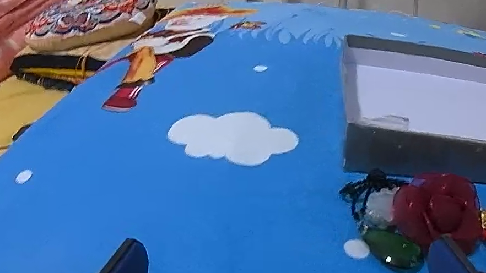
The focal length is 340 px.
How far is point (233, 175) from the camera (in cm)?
19.4
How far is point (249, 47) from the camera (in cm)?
37.1
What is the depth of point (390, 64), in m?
0.322
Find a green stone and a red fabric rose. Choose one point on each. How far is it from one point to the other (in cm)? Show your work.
Green stone: pixel (400, 252), depth ≈ 14.3 cm
Red fabric rose: pixel (442, 206), depth ≈ 14.1 cm
Gap in the image plane ≈ 2.8 cm
Depth gap = 14.3 - 14.1 = 0.2 cm
Distance = √(gap in the image plane² + depth gap²) = √(2.8² + 0.2²) = 2.8 cm
